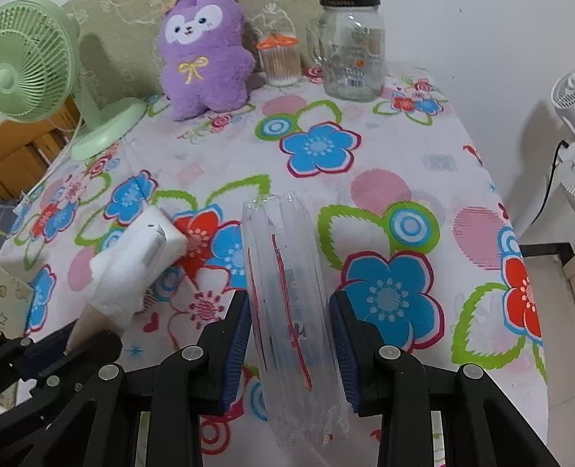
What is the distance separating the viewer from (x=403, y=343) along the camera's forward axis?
0.159 m

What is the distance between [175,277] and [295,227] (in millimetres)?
142

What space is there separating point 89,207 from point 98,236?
0.068 meters

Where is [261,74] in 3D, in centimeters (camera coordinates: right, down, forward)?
(-4.4, -26.6, 41.7)

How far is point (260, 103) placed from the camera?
354mm

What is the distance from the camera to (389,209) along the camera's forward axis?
0.221 meters

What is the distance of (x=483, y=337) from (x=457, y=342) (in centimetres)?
2.1

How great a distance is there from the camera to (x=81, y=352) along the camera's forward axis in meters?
0.100

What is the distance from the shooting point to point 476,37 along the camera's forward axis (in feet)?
1.020

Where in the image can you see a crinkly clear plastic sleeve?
(290,299)

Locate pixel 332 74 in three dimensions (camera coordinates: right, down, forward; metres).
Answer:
(0.056, -0.197, 0.306)

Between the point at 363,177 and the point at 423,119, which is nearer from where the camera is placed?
the point at 363,177

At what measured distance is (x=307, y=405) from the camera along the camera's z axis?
95mm

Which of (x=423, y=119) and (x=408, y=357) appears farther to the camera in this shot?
(x=423, y=119)

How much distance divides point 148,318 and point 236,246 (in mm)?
94

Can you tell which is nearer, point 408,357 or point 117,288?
point 408,357

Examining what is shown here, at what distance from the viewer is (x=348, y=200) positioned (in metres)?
0.232

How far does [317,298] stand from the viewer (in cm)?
10.3
